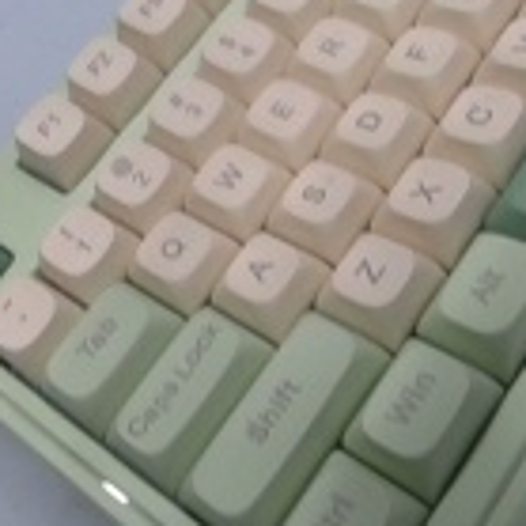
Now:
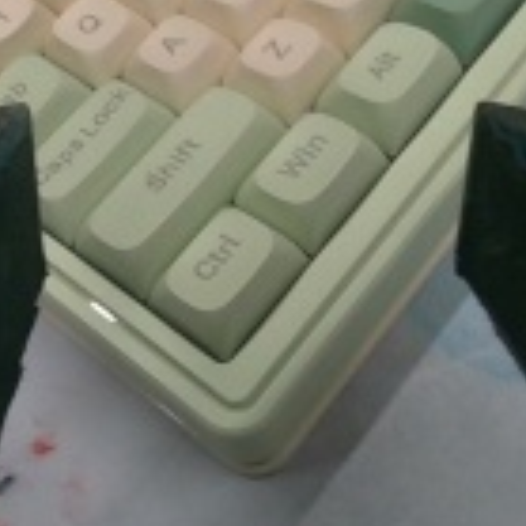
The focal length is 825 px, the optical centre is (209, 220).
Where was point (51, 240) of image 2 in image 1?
[154, 492]
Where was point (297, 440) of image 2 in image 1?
out of view
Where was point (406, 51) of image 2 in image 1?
[509, 268]
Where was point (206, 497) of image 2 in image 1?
out of view
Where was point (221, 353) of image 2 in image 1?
out of view
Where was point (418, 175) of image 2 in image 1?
out of view
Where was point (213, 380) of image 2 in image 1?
out of view
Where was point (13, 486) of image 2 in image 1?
out of view
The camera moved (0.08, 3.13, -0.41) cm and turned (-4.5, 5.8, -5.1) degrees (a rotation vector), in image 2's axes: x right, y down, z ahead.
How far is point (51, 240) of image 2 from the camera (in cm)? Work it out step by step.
Same point in image 1: (154, 492)
Lens distortion: small
Without the rotation = (154, 492) rotated by (4.5, -5.8, 5.1) degrees = (50, 415)
Shift in y = 415 - 240 = 175 px
Pixels from centre = 415 - 220 = 195 px
Depth = (focal length * move down - pixels from centre * move ahead) / shift = (825 * 3.13 - 195 * (-0.41)) / 175 = (2582.25 - (-79.95)) / 175 = 2662.2 / 175 = 15.2 cm
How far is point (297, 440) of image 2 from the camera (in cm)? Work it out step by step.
Same point in image 1: out of view, so can't triangulate
Depth by eye ~ 14.3 cm
